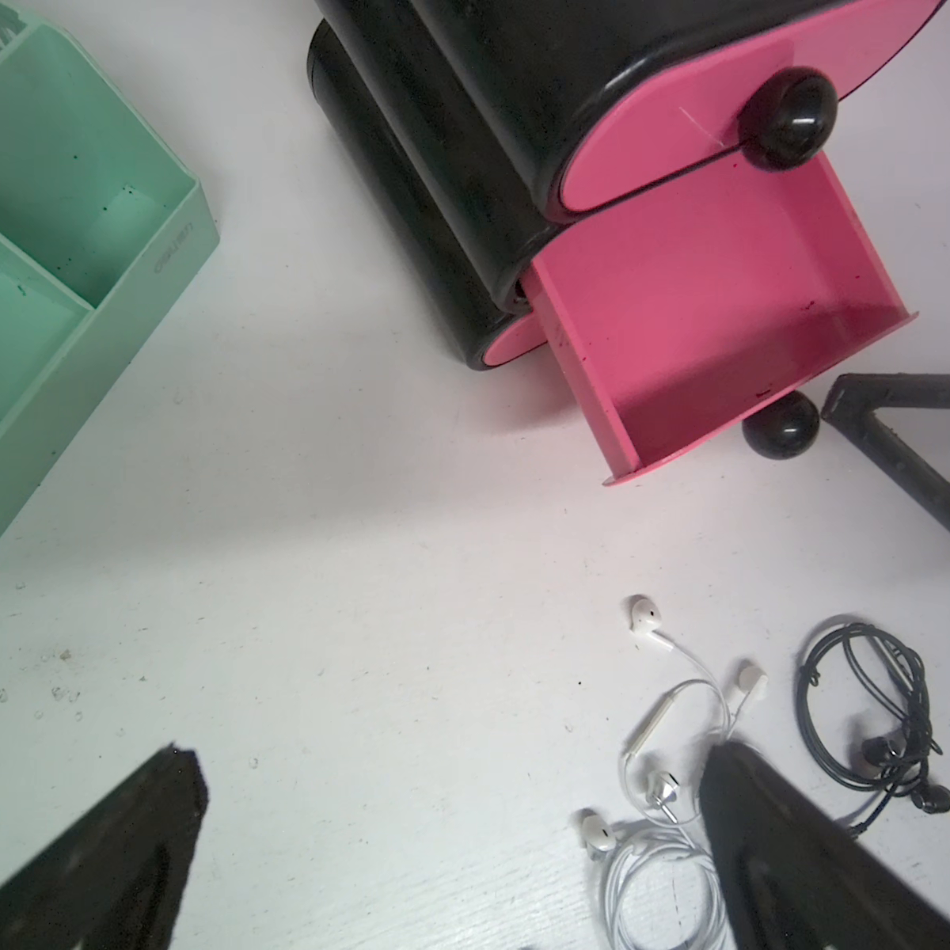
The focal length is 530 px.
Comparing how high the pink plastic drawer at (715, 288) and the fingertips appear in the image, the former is higher.
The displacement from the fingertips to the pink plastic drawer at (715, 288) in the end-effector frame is 5.1 inches right, 1.7 inches up and 8.3 inches forward.
